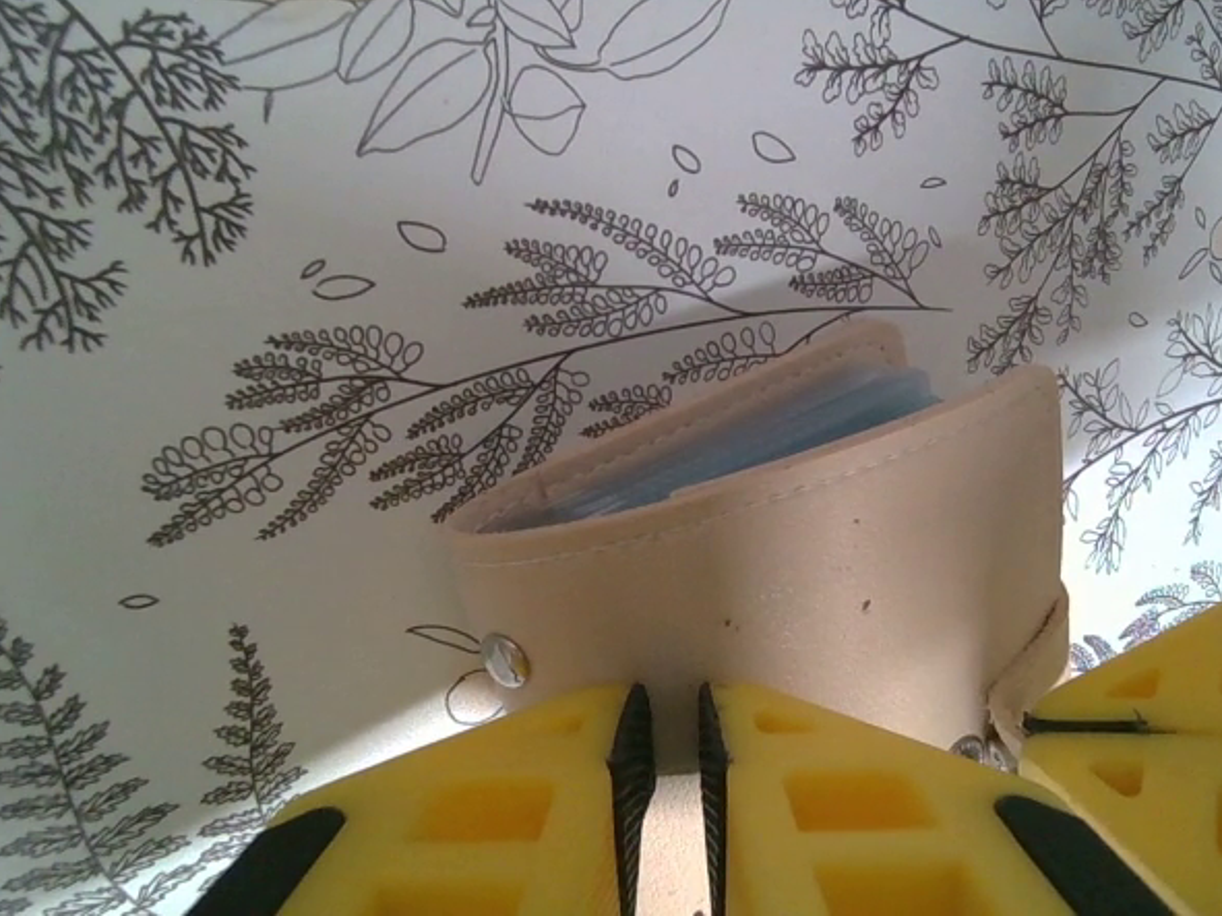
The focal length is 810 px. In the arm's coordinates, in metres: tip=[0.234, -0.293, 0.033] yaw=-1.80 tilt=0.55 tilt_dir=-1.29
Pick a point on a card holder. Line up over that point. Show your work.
Card holder: at (869, 573)
Going straight down, the gripper lands at: (669, 715)
Gap right in the image ≈ 0.023 m
Gap up in the image ≈ 0.016 m
Image right, in the arm's axes = (cos(yaw), sin(yaw)) = (cos(-1.80), sin(-1.80)) = (-0.227, -0.974)
Image up, in the arm's axes = (-sin(yaw), cos(yaw)) = (0.974, -0.227)
Move = gap right × image right + gap up × image up = 0.023 × (-0.227, -0.974) + 0.016 × (0.974, -0.227) = (0.010, -0.026) m
Target = tip + move = (0.234, -0.293) + (0.010, -0.026) = (0.244, -0.319) m
Distance to move = √(0.010² + (-0.026)²) = 0.028 m
Lined up before the move (within 0.02 m)? 0.028 ≥ 0.02, so no
